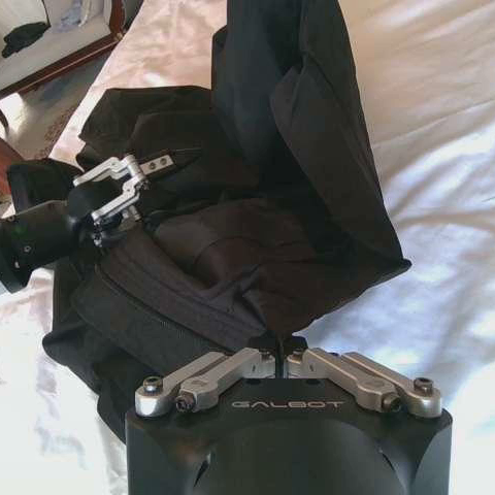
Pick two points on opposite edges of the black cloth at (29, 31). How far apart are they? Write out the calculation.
Physical size ≈ 43.4 cm
Edges: (5, 45), (47, 23)
Size in pixels = √((47 - 5)² + (45 - 23)²) = 47 px
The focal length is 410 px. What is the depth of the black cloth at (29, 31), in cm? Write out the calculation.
Depth = focal length × physical size / size in pixels = 410 × 43.4 / 47 = 378.6 cm
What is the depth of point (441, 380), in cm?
30.2
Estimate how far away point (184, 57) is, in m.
0.83
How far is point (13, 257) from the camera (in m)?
0.32
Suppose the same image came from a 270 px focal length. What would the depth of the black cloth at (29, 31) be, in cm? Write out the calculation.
Depth = focal length × physical size / size in pixels = 270 × 43.4 / 47 = 249.3 cm
